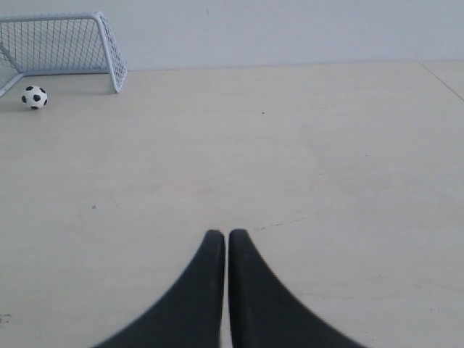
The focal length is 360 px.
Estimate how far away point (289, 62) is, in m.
0.653
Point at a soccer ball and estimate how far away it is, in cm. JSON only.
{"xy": [34, 97], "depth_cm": 53.7}
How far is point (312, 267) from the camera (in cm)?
31.4
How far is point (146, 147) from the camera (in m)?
0.464
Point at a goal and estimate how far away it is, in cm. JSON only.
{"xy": [61, 43], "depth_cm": 61.1}
